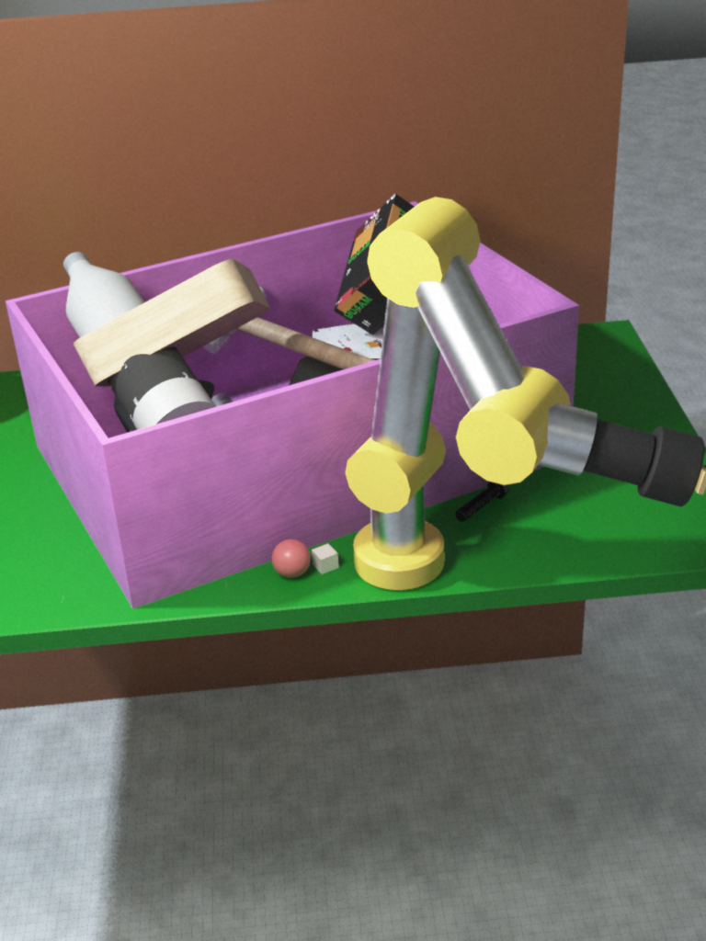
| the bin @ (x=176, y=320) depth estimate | 1.41m |
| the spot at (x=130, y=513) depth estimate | 1.36m |
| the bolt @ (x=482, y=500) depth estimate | 1.54m |
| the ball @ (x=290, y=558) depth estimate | 1.43m |
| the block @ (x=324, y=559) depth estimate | 1.45m |
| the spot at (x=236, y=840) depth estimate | 2.21m |
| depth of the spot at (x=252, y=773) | 2.33m |
